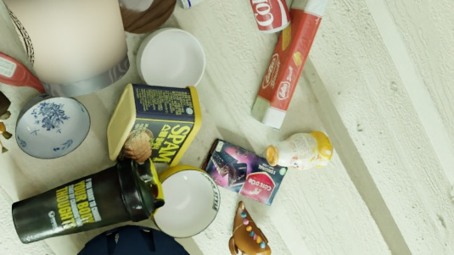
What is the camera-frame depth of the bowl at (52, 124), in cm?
114.5
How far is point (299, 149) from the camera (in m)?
1.273
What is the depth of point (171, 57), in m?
1.162
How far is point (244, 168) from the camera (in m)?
1.298
